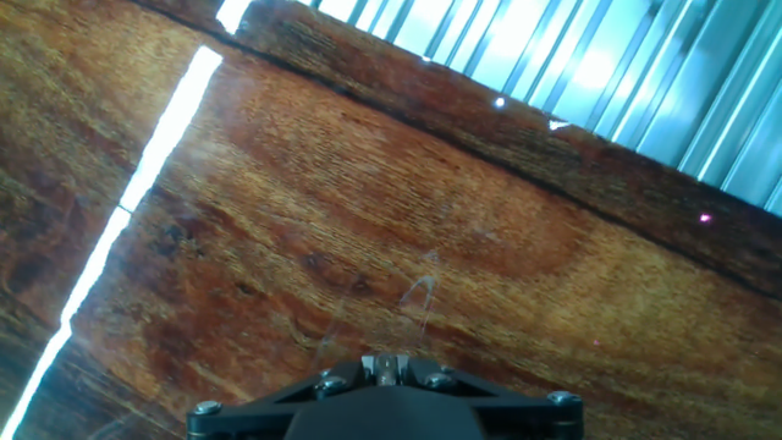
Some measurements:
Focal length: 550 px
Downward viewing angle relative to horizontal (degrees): 82 deg
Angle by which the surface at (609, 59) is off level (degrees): 2 deg
